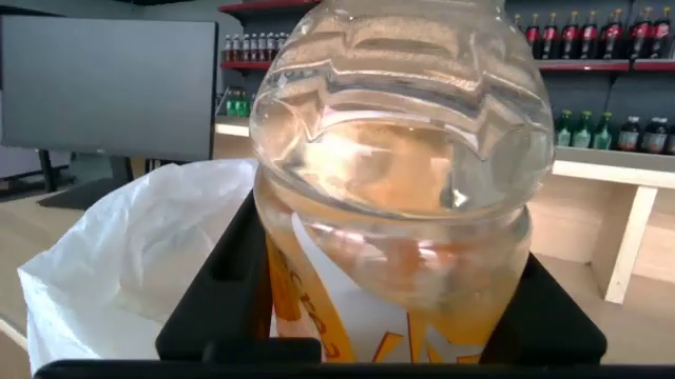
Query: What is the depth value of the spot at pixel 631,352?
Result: About 0.398 m
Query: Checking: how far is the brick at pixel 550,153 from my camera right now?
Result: Not in frame
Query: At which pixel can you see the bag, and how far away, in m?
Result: 128,253, 0.310 m
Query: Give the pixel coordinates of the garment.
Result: Not in the image
